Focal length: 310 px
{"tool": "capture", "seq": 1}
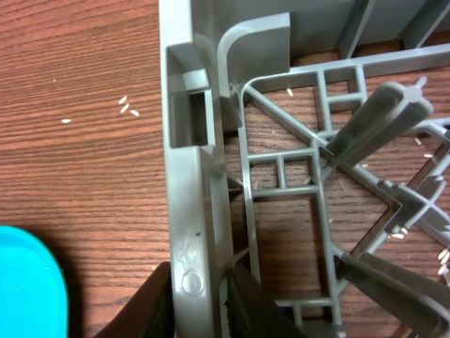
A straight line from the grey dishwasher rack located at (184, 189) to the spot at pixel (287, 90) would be 119mm long.
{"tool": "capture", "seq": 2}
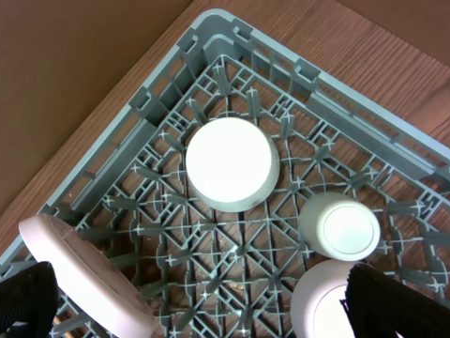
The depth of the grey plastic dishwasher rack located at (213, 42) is 423mm.
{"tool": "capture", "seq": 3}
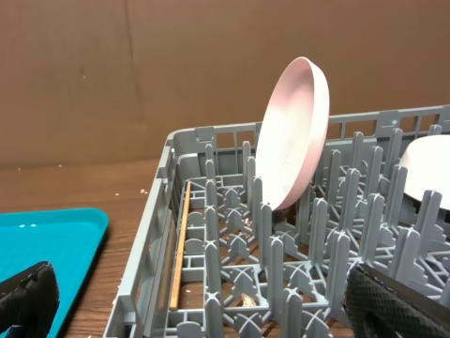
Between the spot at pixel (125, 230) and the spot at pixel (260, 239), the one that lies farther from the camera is the spot at pixel (125, 230).
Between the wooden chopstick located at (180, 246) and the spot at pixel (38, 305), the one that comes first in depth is the spot at pixel (38, 305).
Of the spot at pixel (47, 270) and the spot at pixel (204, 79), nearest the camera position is the spot at pixel (47, 270).
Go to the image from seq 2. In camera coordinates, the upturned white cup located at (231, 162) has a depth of 350mm.
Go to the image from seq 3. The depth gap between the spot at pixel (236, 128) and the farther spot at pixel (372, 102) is 121mm.
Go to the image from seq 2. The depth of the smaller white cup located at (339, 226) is 298mm.
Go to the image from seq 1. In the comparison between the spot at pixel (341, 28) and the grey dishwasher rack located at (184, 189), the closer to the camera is the grey dishwasher rack located at (184, 189).
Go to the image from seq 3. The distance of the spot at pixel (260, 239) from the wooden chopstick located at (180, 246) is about 97mm.
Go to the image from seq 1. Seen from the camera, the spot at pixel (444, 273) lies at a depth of 155mm.
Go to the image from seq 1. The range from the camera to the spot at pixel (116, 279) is 178mm.
